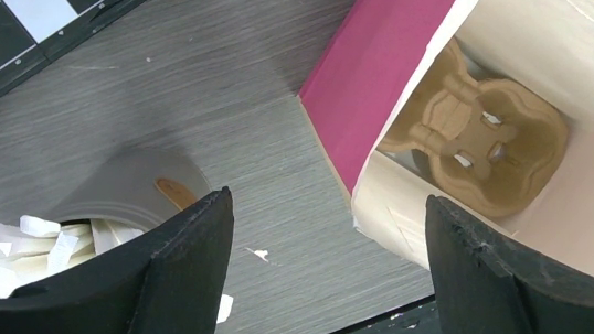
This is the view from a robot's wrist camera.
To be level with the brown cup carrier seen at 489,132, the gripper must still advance 18.6 cm.
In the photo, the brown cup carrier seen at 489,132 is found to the right of the gripper.
